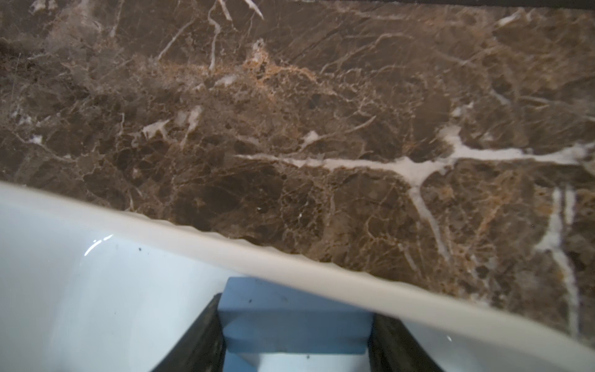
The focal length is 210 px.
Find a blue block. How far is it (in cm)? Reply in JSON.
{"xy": [294, 309], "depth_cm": 7.5}
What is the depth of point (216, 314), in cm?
7.9
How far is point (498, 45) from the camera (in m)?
0.113
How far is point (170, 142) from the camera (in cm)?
13.4
